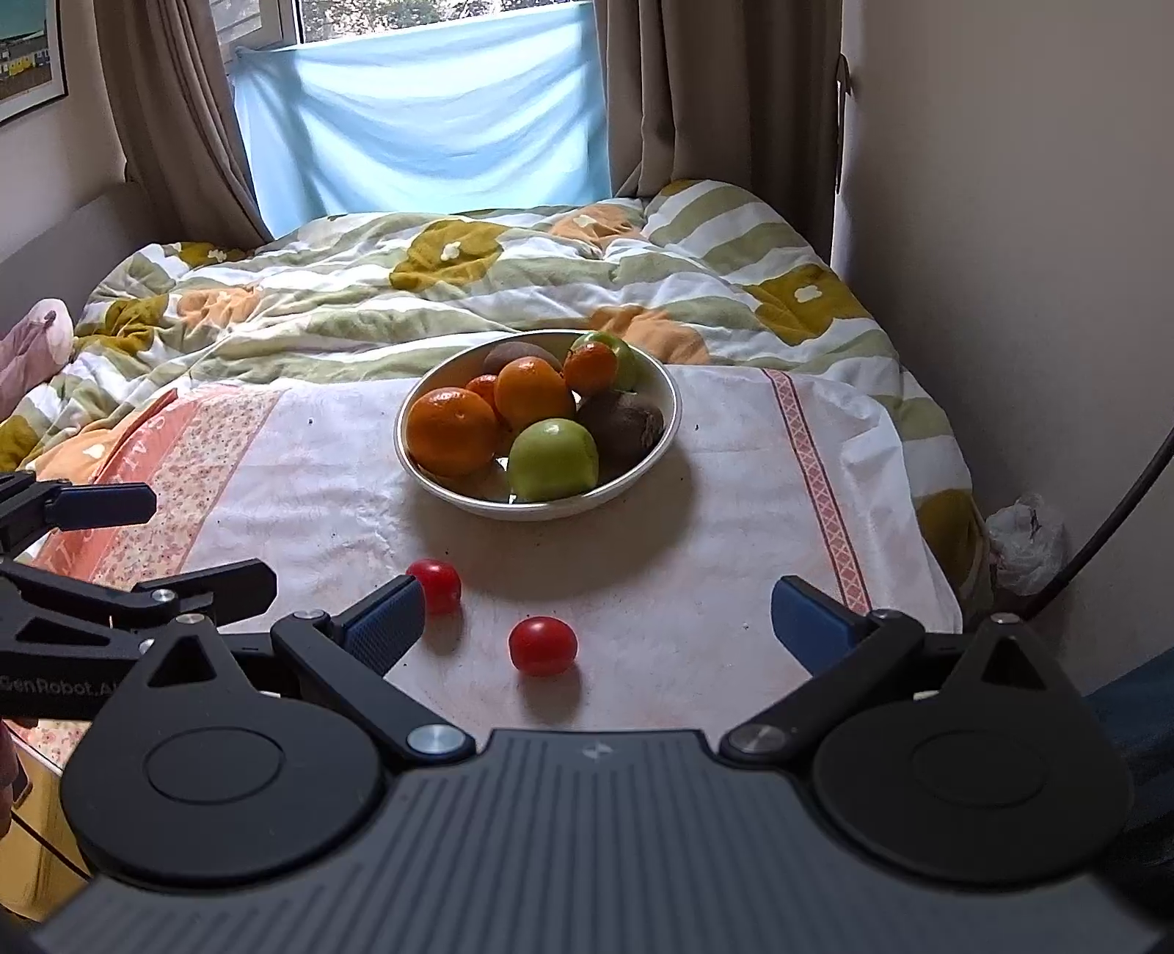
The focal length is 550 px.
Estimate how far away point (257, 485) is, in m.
0.380
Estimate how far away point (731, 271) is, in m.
1.029
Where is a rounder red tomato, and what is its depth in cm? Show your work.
Position in the image: (544, 647)
Endpoints: (508, 646), (577, 646)
Size in the image = 577 - 508 = 69 px
Physical size ~ 3.4 cm
Distance from the camera = focal length * physical size / size in the image = 550 * 3.4 / 69 = 27.1 cm
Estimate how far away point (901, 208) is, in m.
0.959
